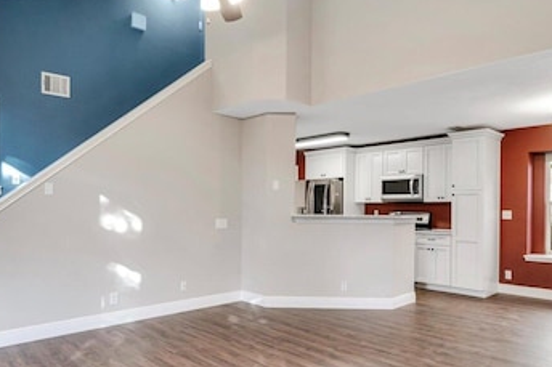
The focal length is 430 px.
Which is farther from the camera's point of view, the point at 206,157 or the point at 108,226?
the point at 206,157

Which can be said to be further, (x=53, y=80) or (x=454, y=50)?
(x=53, y=80)

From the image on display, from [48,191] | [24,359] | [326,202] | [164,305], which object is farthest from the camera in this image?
[326,202]

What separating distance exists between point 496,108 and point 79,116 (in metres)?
5.28

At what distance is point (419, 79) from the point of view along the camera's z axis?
400 centimetres

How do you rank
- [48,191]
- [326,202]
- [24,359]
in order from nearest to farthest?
1. [24,359]
2. [48,191]
3. [326,202]

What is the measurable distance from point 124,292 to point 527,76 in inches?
178

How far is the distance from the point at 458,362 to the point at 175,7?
6464 mm

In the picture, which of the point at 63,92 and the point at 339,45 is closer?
the point at 339,45

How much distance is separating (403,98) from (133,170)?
9.93ft

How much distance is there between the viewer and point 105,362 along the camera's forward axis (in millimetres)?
3528

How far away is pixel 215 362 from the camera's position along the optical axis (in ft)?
11.5

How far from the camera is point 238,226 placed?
5.82 meters

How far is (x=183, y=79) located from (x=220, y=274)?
249 cm

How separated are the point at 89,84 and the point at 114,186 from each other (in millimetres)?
2108

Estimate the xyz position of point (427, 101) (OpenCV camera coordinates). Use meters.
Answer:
(1.67, -0.88, 4.78)

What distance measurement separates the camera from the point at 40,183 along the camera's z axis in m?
4.22

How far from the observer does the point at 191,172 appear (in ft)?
17.6

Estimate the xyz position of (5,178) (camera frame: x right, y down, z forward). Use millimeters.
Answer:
(-3165, -38, 5208)

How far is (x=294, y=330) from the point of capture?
4.39 m

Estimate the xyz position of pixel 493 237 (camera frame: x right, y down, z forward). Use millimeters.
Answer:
(3229, 824, 6301)

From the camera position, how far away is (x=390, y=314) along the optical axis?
16.5ft

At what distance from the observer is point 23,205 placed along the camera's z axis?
4100mm
